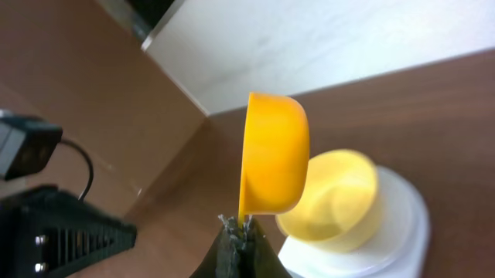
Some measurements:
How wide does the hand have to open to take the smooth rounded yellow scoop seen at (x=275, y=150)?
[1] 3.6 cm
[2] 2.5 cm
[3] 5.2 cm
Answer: 2
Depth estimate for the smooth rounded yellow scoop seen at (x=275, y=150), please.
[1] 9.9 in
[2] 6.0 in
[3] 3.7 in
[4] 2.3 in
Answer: 3
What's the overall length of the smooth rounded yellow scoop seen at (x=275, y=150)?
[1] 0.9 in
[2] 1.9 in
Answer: 2
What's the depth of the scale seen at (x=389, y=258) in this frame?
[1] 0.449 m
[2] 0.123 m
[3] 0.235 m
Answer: 3
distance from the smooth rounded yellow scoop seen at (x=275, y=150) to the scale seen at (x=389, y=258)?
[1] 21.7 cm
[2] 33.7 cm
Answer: 1
